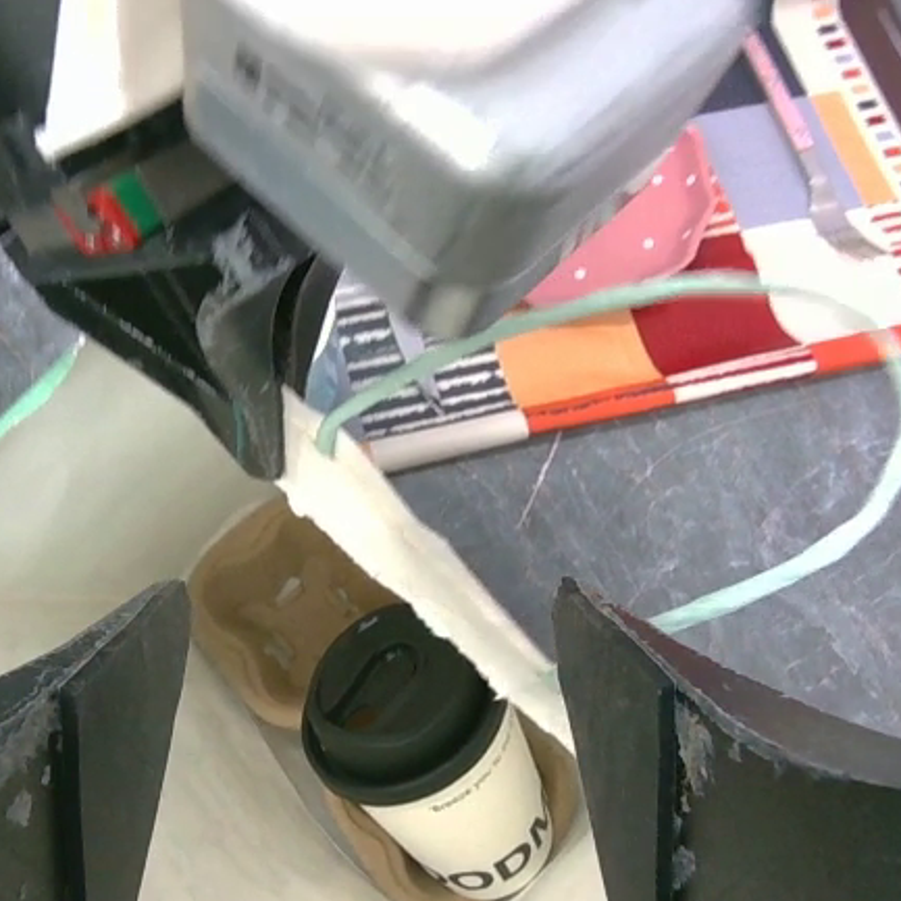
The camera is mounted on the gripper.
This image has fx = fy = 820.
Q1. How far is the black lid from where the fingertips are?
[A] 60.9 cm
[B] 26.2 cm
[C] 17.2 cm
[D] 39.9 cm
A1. [C] 17.2 cm

